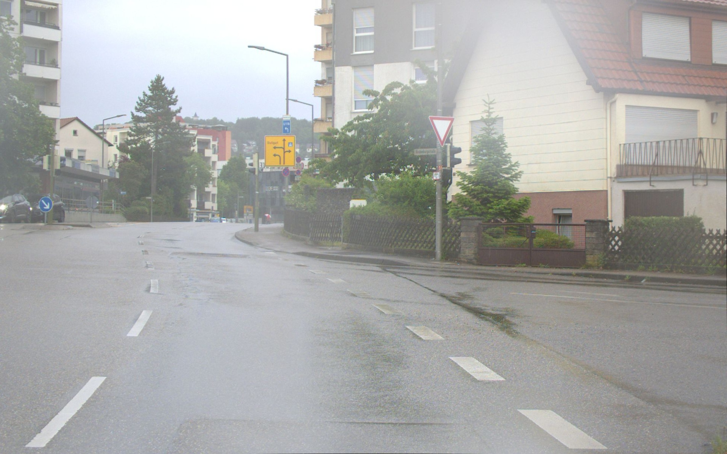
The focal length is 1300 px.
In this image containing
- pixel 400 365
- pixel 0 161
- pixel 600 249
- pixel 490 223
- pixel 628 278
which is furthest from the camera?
pixel 0 161

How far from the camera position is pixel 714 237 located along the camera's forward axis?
89.0 ft

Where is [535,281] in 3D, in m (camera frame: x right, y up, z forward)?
(3.32, -1.12, 24.72)

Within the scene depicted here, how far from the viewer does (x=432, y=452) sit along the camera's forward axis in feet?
26.1

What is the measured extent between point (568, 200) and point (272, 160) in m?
29.8

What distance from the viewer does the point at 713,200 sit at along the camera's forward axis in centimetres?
2988

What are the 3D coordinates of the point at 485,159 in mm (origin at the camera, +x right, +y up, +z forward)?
(3663, 1841, 38053)

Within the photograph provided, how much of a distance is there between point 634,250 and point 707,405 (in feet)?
62.6

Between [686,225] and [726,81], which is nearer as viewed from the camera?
[686,225]

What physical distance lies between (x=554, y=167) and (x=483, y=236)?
4.91 m

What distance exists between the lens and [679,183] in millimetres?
30804

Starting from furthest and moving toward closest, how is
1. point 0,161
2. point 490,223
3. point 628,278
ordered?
point 0,161, point 490,223, point 628,278

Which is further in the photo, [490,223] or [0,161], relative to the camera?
[0,161]

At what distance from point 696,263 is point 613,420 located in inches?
744

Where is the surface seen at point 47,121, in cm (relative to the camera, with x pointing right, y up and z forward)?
(-1836, 588, 7587)

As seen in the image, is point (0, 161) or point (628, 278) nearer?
point (628, 278)

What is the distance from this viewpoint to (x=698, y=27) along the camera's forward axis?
1358 inches

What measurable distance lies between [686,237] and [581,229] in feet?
22.1

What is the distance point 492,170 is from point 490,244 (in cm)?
193

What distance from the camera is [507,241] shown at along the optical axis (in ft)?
102

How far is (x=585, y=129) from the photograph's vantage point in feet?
111

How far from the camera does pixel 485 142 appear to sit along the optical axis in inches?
1494

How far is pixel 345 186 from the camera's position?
5280 centimetres
